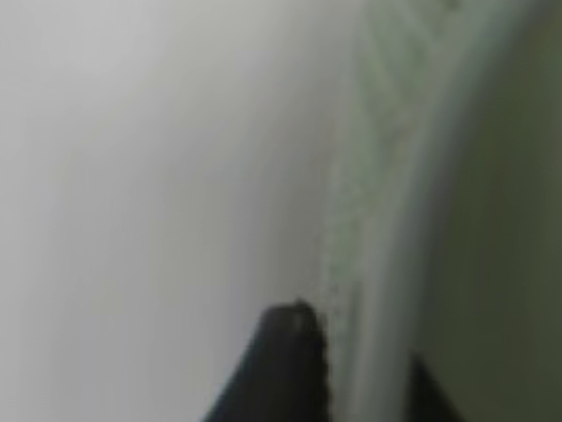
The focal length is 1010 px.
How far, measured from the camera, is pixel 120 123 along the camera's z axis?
0.750 feet

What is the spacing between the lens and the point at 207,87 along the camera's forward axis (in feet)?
0.739

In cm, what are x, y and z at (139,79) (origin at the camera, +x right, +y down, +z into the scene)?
(-3.2, -2.9, 22.6)

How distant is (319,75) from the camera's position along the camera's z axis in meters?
0.223

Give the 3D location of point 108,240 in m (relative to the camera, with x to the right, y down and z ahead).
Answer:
(-0.040, 0.007, 0.236)

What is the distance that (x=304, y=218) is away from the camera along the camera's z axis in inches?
9.11

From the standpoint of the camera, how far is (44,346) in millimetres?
244

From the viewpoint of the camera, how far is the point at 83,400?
0.810 ft

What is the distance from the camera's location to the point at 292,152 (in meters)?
0.228

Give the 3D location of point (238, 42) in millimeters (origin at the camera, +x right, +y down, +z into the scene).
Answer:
(-9, -37, 222)

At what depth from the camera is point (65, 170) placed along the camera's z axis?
0.763 ft

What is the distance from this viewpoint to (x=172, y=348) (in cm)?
24.2

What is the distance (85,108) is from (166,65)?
0.069 feet
